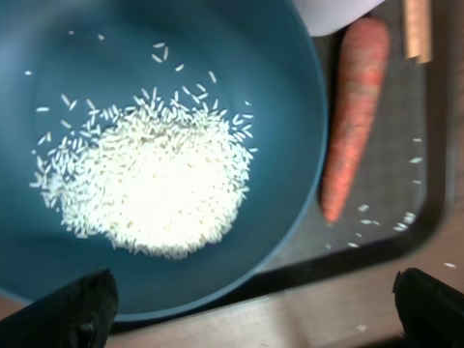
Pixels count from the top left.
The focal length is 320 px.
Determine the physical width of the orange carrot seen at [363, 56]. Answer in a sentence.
The orange carrot seen at [363, 56] is approximately 24 millimetres in width.
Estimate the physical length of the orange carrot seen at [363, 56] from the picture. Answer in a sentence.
The length of the orange carrot seen at [363, 56] is about 130 millimetres.
